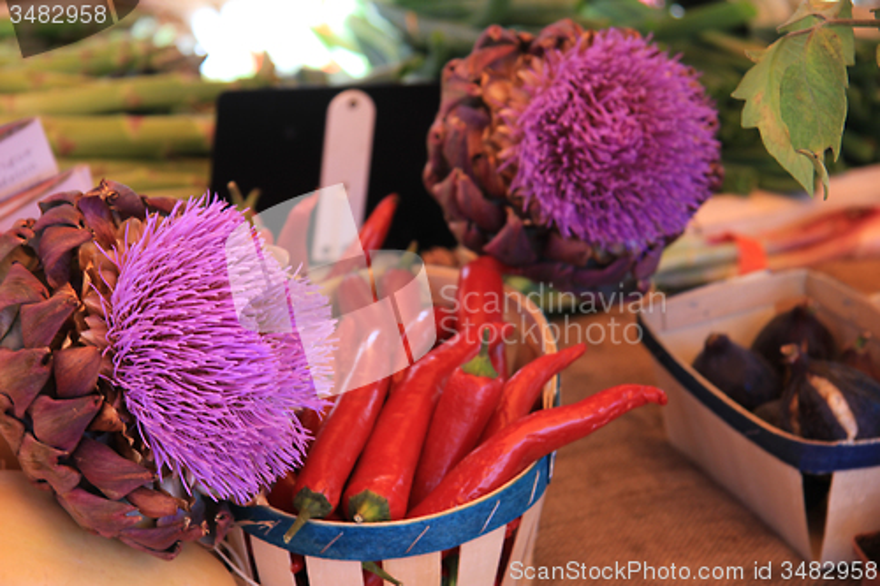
Q1. Seen from the camera, which is farther off, the red chili pepper at 530,444 or the point at 826,88?
A1. Probably the red chili pepper at 530,444.

Q2. Which has more distance from the camera: the point at 671,138 or the point at 132,412?
A2. Probably the point at 671,138.

Q3. What's the camera's distance to the large purple thistle bloom at 212,351?
A3. About 28.7 centimeters from the camera.

Q4. What's the 3D distance the large purple thistle bloom at 212,351 to the red chili pepper at 530,444?
A4. The distance is about 12.3 centimeters.

Q5. Under 55 centimeters from the camera, the point at 106,277? Answer yes or no.
A5. Yes

Q6. What's the 3D distance the point at 106,277 to the point at 671,138?
A6. Estimated: 27.6 centimeters.

Q7. What distance is there between the point at 132,412 and the point at 826,88?
A7. Straight line: 25.5 centimeters.

